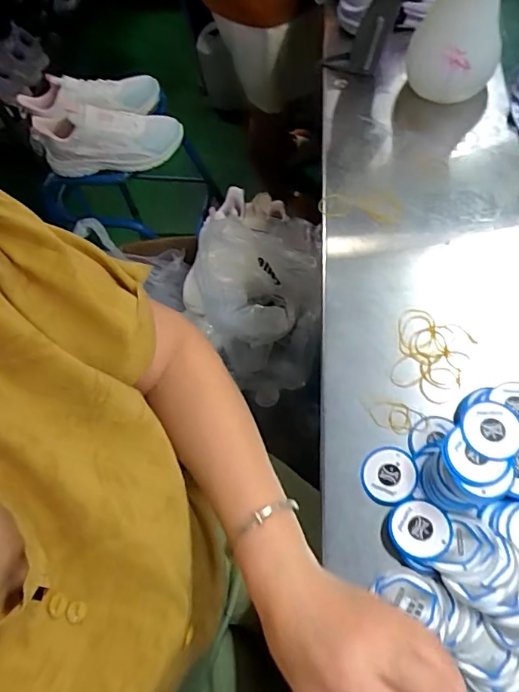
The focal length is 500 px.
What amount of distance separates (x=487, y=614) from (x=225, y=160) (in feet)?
4.134

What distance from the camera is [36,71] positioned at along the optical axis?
158.7 centimetres

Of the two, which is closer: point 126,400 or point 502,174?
point 126,400

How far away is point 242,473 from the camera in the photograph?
0.367 metres

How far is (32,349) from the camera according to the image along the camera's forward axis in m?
0.255

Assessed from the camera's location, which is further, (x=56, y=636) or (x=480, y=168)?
(x=480, y=168)

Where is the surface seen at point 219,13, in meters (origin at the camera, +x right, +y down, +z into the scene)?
(-0.074, -0.620, 0.933)

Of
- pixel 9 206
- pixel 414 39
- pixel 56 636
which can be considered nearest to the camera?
pixel 9 206

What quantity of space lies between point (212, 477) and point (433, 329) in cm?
27.6

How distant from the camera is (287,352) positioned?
90.8 centimetres

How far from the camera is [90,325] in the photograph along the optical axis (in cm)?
29.4

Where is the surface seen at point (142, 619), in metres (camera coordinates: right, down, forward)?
(-0.075, 0.176, 0.322)

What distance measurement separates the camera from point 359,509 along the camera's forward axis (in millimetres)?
439

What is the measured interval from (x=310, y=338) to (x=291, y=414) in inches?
6.11

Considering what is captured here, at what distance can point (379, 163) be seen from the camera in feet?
2.119

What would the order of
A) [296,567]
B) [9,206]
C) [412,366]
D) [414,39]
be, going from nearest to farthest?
[9,206]
[296,567]
[412,366]
[414,39]

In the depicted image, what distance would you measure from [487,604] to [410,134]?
22.13 inches

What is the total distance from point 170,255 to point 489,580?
0.826 meters

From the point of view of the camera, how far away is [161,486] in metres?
0.326

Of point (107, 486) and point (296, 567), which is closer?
point (107, 486)

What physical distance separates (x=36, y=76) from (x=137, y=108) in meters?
0.833

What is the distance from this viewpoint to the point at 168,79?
1760mm

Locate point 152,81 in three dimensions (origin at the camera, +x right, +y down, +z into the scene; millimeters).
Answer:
(-221, -548, 1035)
